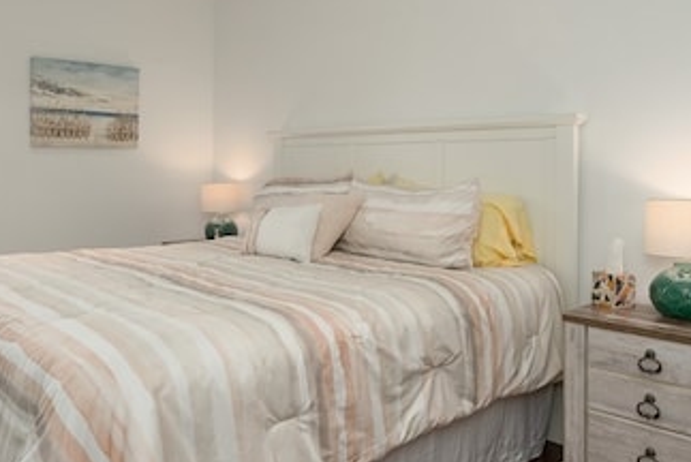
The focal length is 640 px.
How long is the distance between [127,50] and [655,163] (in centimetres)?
343

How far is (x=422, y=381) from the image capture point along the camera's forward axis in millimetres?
2167

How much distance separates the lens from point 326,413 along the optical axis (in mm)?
1863

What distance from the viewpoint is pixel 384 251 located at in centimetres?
298

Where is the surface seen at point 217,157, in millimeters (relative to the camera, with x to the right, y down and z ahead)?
(-992, -578, 4919)

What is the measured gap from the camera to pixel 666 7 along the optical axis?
2547 millimetres

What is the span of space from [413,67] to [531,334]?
5.30 ft

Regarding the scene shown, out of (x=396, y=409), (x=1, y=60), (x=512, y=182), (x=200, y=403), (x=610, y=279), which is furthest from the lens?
(x=1, y=60)

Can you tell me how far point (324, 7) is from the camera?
397 cm

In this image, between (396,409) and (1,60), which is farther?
(1,60)

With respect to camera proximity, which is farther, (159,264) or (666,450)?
(159,264)

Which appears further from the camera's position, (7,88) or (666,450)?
(7,88)

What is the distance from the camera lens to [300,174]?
4139mm

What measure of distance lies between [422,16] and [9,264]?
2.37 m

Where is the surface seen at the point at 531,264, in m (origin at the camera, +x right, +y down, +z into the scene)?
(0.83, 0.14, 2.90)

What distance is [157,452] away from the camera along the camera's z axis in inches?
57.1

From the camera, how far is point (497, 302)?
246 cm

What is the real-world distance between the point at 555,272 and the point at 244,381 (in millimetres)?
1711

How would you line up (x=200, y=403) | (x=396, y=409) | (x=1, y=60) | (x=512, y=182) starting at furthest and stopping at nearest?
(x=1, y=60) > (x=512, y=182) > (x=396, y=409) > (x=200, y=403)

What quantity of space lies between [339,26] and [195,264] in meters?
1.85

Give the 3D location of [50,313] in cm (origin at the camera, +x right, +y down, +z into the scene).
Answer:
(-89, 24, 196)

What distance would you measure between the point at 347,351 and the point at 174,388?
1.86 feet

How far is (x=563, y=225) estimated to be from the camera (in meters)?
2.85
